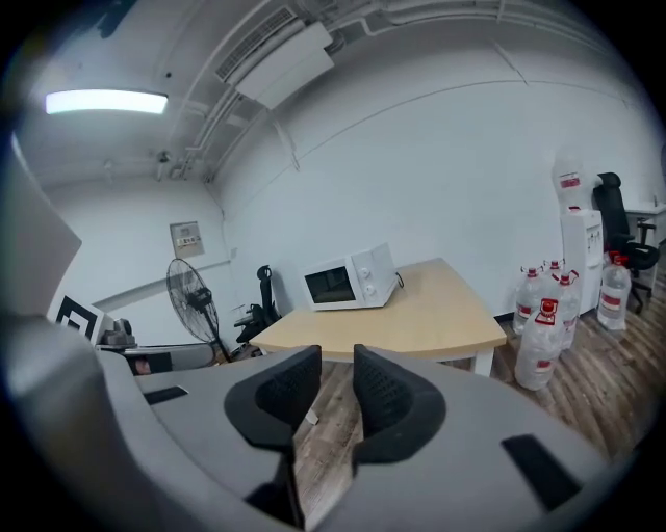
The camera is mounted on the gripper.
**Question:** Let me know the depth of the surface at x=414, y=215. Use cm. Leave out the unit.
**Answer:** 123

**Question:** Let me know the depth of the surface at x=257, y=288. Use cm. Leave out the unit.
**Answer:** 237

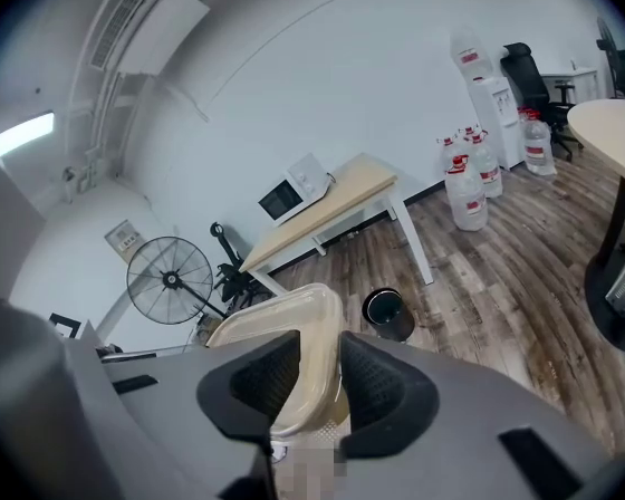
**Question:** Let me know the depth of the surface at x=164, y=270. Use cm. Leave out the unit.
**Answer:** 132

**Question:** Let me know the depth of the surface at x=388, y=311. Use cm. Leave out the unit.
**Answer:** 99

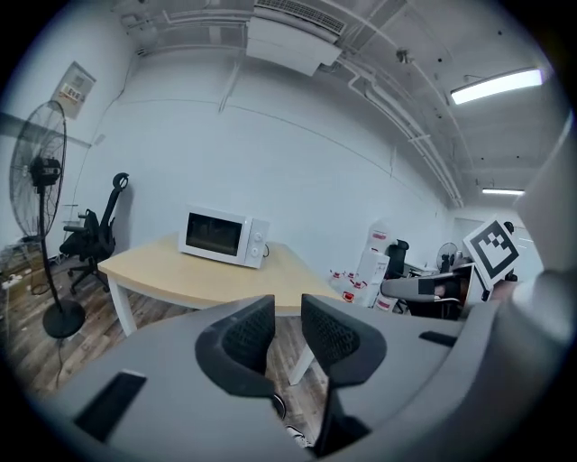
**Question:** Let me know the depth of the surface at x=236, y=165. Use cm. Leave out the unit.
**Answer:** 134

**Question:** Let me know the depth of the surface at x=285, y=308. Use cm. Leave out the unit.
**Answer:** 45

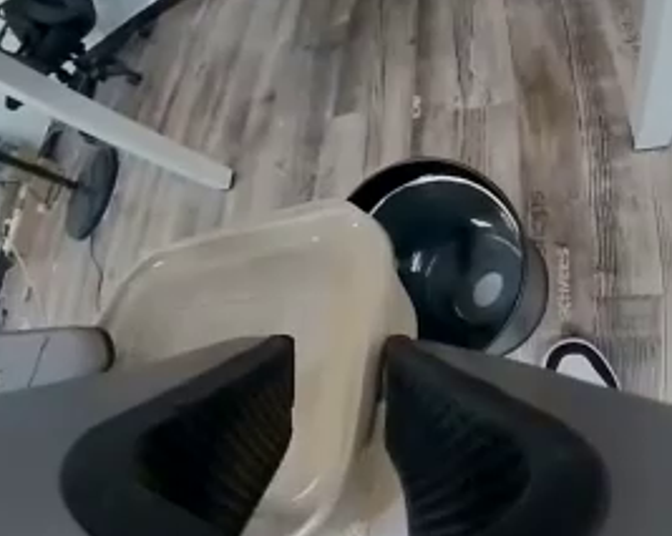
**Question:** Let me know the depth of the surface at x=212, y=111. Use cm. Leave out the unit.
**Answer:** 111

**Question:** Let me know the depth of the surface at x=11, y=74. Use cm. Leave out the unit.
**Answer:** 50

